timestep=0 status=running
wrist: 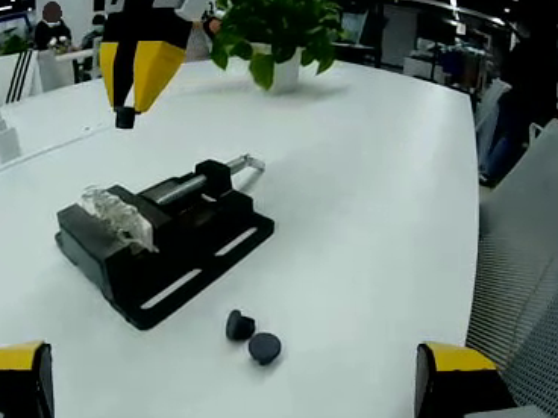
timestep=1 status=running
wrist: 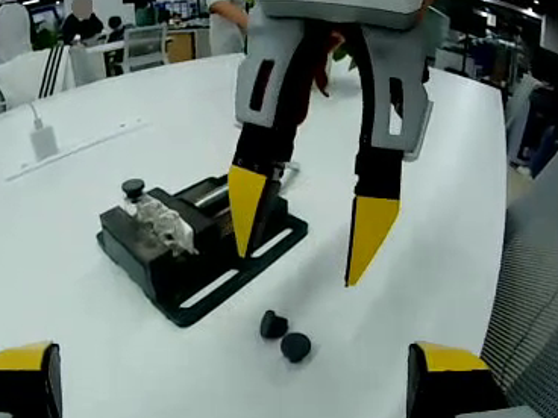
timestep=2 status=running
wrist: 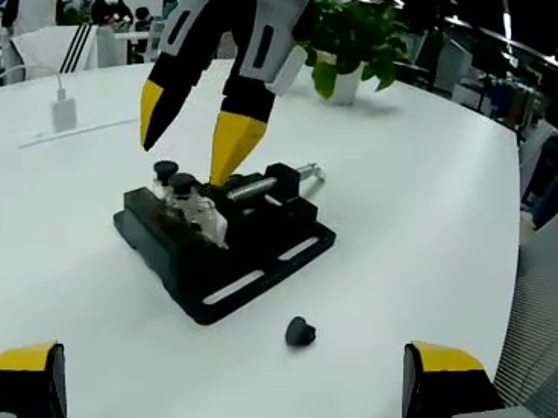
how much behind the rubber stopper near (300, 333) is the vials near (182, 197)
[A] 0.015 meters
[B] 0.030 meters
B
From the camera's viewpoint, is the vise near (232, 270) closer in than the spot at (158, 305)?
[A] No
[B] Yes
A
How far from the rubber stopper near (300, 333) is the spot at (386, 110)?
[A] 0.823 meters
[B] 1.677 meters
A
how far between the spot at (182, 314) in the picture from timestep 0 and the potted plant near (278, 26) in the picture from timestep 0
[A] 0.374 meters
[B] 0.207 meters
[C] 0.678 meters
C
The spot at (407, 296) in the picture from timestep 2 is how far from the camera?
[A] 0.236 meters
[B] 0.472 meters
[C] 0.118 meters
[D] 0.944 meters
A
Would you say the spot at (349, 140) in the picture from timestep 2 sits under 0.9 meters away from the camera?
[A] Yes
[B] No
A
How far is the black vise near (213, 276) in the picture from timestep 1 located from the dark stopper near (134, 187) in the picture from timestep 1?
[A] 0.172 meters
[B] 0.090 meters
B
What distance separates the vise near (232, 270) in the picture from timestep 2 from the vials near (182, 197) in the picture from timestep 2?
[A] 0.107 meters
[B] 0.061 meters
B
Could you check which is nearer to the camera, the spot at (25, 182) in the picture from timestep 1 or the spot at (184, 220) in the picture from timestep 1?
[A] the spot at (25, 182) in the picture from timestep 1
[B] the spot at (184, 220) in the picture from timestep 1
B
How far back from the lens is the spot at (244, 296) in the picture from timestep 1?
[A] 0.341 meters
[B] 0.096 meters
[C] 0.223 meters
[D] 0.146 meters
C
